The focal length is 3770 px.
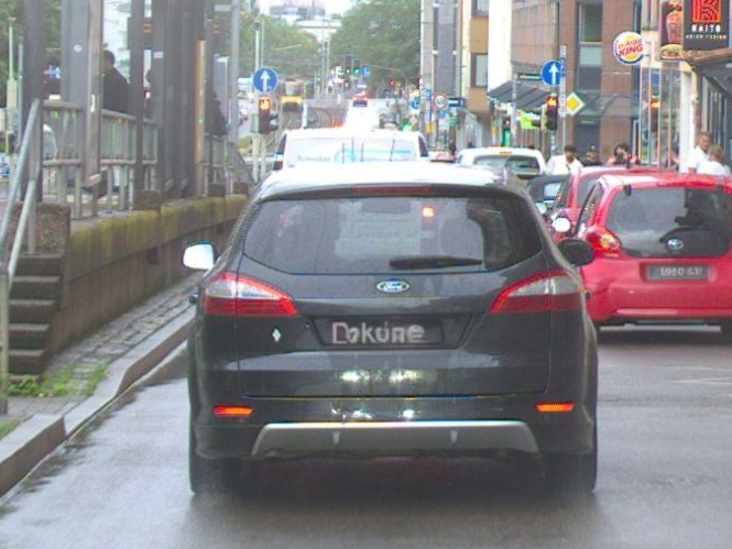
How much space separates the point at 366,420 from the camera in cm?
1541

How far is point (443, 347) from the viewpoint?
15498mm

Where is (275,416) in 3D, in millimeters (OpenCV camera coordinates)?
(-369, 581, 15542)

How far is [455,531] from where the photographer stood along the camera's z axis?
1537 centimetres

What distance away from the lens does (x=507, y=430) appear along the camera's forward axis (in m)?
15.7

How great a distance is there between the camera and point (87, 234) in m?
25.7

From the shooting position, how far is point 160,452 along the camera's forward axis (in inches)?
757

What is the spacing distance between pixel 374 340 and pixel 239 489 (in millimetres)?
975

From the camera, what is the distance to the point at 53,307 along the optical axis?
80.6 feet

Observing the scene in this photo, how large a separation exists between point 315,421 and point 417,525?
23.8 inches

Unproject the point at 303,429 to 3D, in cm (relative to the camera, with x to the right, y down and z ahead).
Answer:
(-26, 63, 1555)

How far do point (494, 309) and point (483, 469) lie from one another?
97cm

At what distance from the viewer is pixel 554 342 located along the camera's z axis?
15628 millimetres

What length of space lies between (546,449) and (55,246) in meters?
10.1

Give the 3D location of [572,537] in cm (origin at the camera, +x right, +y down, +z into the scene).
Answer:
(83, 105, 1520)

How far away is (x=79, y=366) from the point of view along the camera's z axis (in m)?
24.5
